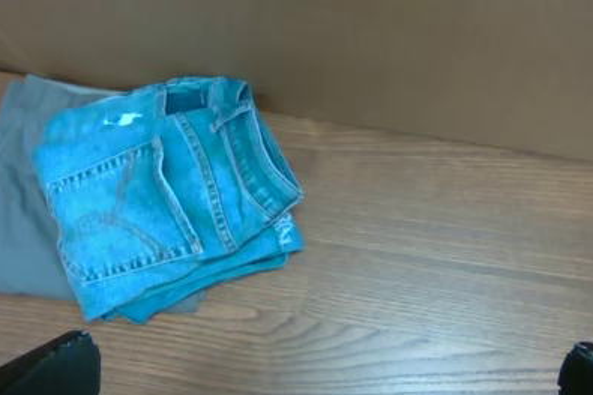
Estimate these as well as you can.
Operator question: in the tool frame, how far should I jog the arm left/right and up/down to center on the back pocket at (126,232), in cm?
left: 20.5; down: 17.8
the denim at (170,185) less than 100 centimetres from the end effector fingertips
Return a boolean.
true
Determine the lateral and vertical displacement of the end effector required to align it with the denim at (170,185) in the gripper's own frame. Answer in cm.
left: 16.6; down: 14.2
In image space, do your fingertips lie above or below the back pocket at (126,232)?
below
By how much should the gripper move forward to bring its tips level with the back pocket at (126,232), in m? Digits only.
0.340
